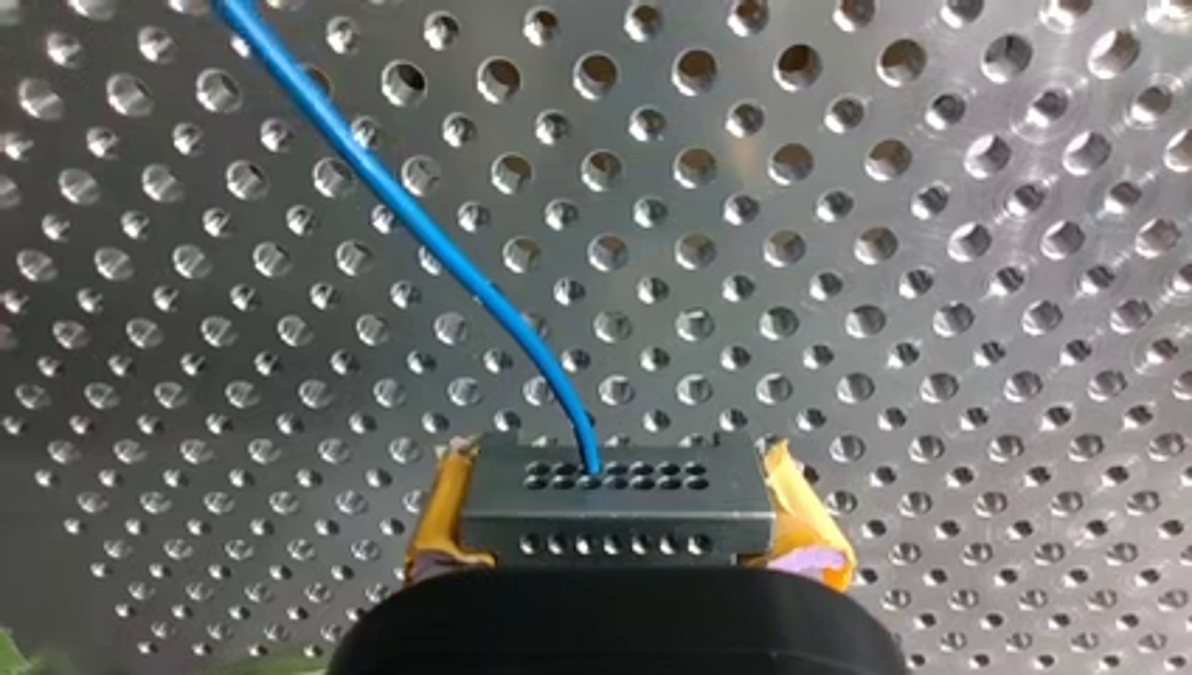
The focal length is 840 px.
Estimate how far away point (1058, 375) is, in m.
0.209
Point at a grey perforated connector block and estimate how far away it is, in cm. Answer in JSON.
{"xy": [673, 510], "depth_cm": 11.0}
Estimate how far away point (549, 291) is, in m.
0.204
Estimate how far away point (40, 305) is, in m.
0.215
